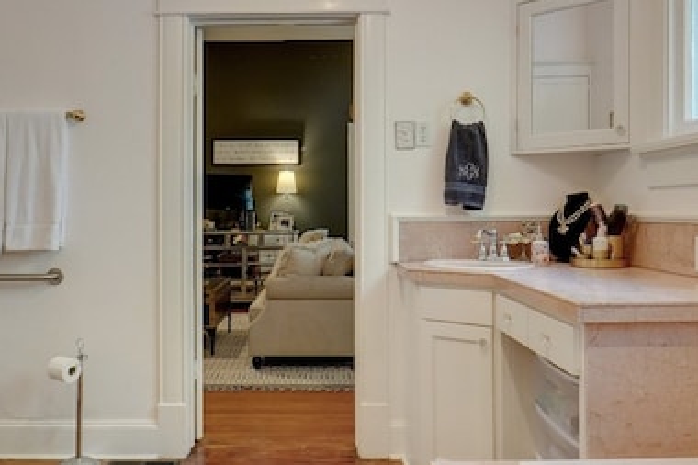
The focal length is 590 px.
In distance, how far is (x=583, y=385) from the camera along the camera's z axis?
1.40 meters

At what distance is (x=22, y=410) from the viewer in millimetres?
2818

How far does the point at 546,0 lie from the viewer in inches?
96.9

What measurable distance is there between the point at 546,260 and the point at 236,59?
243 inches

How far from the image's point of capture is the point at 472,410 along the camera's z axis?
2.23m

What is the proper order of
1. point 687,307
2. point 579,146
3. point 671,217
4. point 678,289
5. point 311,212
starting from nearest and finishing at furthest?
point 687,307, point 678,289, point 671,217, point 579,146, point 311,212

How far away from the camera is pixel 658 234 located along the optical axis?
2.10 metres

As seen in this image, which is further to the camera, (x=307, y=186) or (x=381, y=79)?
(x=307, y=186)

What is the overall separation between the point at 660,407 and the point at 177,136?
218 centimetres

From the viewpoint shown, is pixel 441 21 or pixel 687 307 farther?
pixel 441 21

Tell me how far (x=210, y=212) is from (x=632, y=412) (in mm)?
6777

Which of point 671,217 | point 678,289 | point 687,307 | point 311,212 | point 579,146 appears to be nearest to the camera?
point 687,307

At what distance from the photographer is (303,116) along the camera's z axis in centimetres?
774

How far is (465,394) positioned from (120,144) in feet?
6.07

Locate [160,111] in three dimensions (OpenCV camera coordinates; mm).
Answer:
(-842, -552, 2695)

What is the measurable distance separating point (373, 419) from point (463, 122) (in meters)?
1.41

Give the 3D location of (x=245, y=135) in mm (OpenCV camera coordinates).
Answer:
(-1345, -1291, 7777)

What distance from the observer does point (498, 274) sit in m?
2.06

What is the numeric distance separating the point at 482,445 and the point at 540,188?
1.16 metres

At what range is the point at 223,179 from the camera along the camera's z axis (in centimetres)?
773

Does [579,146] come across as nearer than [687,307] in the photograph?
No

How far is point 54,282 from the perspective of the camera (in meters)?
2.77

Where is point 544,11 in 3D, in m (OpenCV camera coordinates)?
(0.87, -0.98, 2.49)
